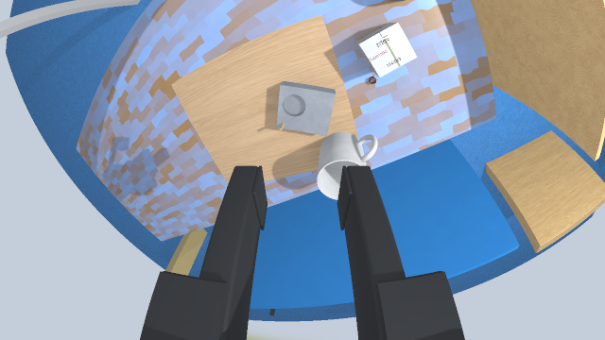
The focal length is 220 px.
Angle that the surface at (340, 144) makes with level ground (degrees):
90
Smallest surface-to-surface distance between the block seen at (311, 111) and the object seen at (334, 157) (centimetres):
1.4
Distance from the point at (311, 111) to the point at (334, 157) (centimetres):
9.2
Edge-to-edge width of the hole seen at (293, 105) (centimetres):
4.2
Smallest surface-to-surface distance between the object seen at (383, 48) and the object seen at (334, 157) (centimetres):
10.8
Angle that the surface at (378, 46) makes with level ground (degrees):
0
